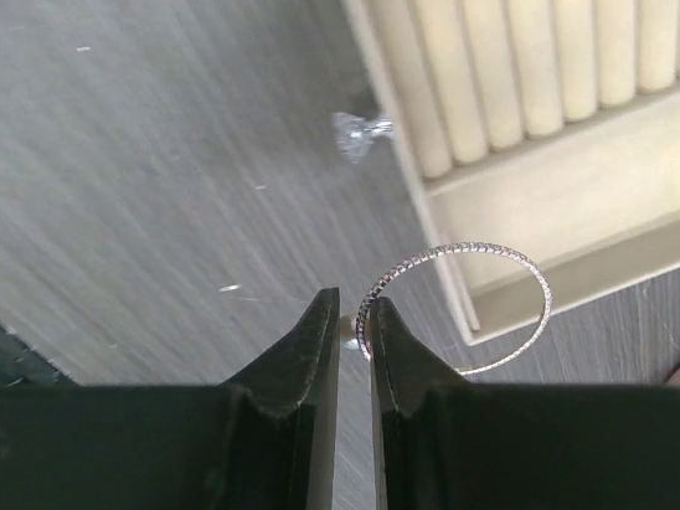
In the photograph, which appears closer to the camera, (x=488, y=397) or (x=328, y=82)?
(x=488, y=397)

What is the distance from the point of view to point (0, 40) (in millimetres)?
156

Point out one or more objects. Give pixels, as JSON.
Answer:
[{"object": "silver hoop", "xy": [473, 245]}]

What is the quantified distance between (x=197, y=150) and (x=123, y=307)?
87mm

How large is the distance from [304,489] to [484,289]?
19.0 cm

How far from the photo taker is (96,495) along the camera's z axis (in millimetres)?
31

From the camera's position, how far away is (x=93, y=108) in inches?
6.75

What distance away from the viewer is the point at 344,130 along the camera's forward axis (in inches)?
6.73

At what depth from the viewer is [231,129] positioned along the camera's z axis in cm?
18.2

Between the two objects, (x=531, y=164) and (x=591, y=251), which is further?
(x=591, y=251)

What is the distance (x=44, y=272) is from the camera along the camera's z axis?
208 mm

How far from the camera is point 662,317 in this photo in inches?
11.04

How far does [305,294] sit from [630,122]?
160 mm

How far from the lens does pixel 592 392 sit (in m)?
0.03

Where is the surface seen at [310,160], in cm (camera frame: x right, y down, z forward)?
(-1.1, -3.8, 19.3)

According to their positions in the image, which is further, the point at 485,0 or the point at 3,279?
the point at 3,279

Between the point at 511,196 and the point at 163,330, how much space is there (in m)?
0.17

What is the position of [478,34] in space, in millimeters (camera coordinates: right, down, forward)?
(46, -74, 157)
